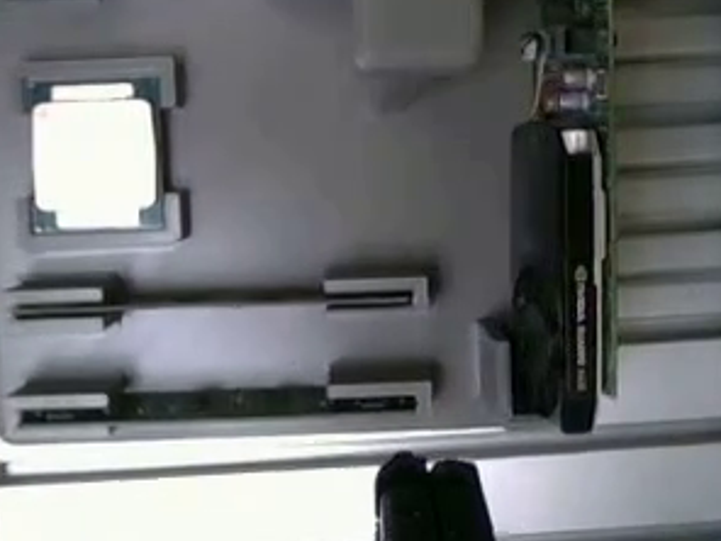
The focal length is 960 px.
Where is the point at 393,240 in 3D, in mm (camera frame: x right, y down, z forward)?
(12, -11, 342)

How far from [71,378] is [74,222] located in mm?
58

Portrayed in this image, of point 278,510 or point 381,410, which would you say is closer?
point 381,410

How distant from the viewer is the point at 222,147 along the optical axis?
0.338 m

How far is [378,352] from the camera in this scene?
13.60 inches

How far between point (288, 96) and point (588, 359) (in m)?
0.139

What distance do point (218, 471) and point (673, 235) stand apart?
0.621 ft

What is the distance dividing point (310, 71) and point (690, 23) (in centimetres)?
14.0

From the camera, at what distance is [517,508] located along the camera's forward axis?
0.362m

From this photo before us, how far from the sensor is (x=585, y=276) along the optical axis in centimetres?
27.3

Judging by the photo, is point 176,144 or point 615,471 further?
point 615,471

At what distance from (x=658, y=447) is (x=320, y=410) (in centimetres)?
12.9

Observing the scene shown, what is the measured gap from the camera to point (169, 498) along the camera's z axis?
1.180 feet

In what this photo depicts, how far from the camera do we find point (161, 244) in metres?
0.340

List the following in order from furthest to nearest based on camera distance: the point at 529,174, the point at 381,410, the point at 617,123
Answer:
the point at 617,123, the point at 381,410, the point at 529,174

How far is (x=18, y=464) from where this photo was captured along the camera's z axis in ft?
1.185

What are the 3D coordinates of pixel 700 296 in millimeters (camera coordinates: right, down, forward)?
(125, 9, 356)

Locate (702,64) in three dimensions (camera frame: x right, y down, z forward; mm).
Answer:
(125, -75, 347)

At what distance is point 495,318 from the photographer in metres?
0.345

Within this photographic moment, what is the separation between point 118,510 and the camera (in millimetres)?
360

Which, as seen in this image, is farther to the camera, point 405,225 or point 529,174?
point 405,225

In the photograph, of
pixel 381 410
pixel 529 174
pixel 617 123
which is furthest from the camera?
pixel 617 123

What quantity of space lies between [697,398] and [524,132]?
5.19 inches
